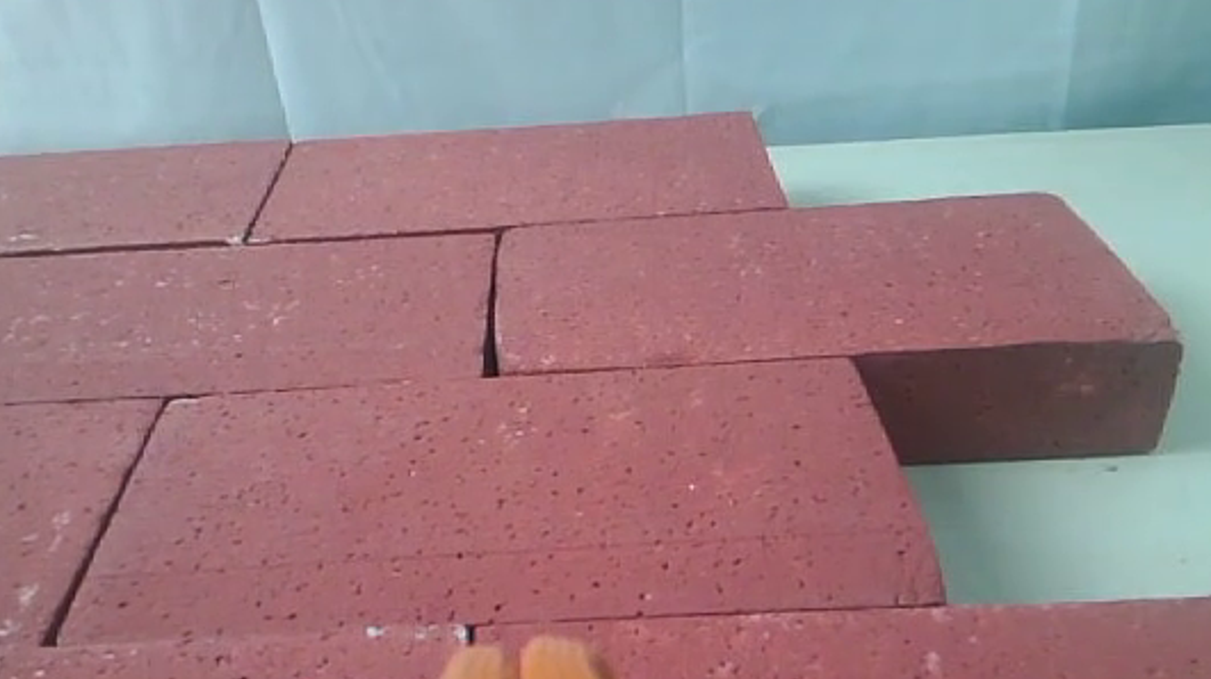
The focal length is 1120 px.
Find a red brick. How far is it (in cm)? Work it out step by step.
Location: (712, 488)
Opposite edges: (114, 517), (904, 481)
Apparent size = √((904 − 114)² + (517 − 481)²) = 791 px
True size ≈ 23.6 cm
Depth = focal length × true size / apparent size = 1120 × 23.6 / 791 = 33.4 cm
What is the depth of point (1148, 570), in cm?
36.2
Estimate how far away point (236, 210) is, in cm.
51.8
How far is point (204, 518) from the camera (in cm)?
33.9
